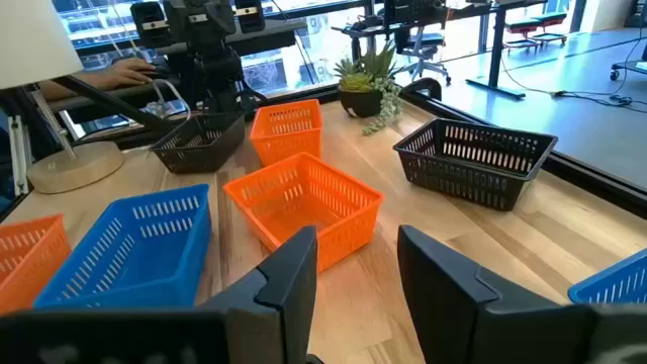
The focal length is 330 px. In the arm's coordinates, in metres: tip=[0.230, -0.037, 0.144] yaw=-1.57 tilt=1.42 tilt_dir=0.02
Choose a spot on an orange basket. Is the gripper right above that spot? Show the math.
Orange basket: at (295, 195)
Spot straight below the gripper: below the picture
Error right in the picture ≈ -0.073 m
Error up in the picture ≈ 0.282 m
Picture right, in the arm's axes = (cos(yaw), sin(yaw)) = (cos(-1.57), sin(-1.57)) = (0.001, -1.000)
Picture up, in the arm's axes = (-sin(yaw), cos(yaw)) = (1.000, 0.001)
Move = error right × picture right + error up × picture up = -0.073 × (0.001, -1.000) + 0.282 × (1.000, 0.001) = (0.282, 0.073) m
Goal = tip + move = (0.230, -0.037) + (0.282, 0.073) = (0.512, 0.036) m
Distance to move = √(0.282² + 0.073²) = 0.291 m
Lined up (within 0.02 m)? 0.291 ≥ 0.02, so no
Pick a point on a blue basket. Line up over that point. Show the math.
Blue basket: at (131, 267)
Spot straight below the gripper: below the picture
Error right in the picture ≈ -0.251 m
Error up in the picture ≈ 0.183 m
Picture right, in the arm's axes = (cos(yaw), sin(yaw)) = (cos(-1.57), sin(-1.57)) = (0.001, -1.000)
Picture up, in the arm's axes = (-sin(yaw), cos(yaw)) = (1.000, 0.001)
Move = error right × picture right + error up × picture up = -0.251 × (0.001, -1.000) + 0.183 × (1.000, 0.001) = (0.183, 0.251) m
Goal = tip + move = (0.230, -0.037) + (0.183, 0.251) = (0.413, 0.214) m
Distance to move = √(0.183² + 0.251²) = 0.311 m
Lined up to begin with (within 0.02 m)? 0.311 ≥ 0.02, so no
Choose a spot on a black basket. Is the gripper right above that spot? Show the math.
Black basket: at (475, 148)
Spot straight below the gripper: below the picture
Error right in the picture ≈ 0.174 m
Error up in the picture ≈ 0.327 m
Picture right, in the arm's axes = (cos(yaw), sin(yaw)) = (cos(-1.57), sin(-1.57)) = (0.001, -1.000)
Picture up, in the arm's axes = (-sin(yaw), cos(yaw)) = (1.000, 0.001)
Move = error right × picture right + error up × picture up = 0.174 × (0.001, -1.000) + 0.327 × (1.000, 0.001) = (0.327, -0.174) m
Goal = tip + move = (0.230, -0.037) + (0.327, -0.174) = (0.557, -0.211) m
Distance to move = √(0.327² + (-0.174)²) = 0.370 m
Lined up (within 0.02 m)? 0.370 ≥ 0.02, so no
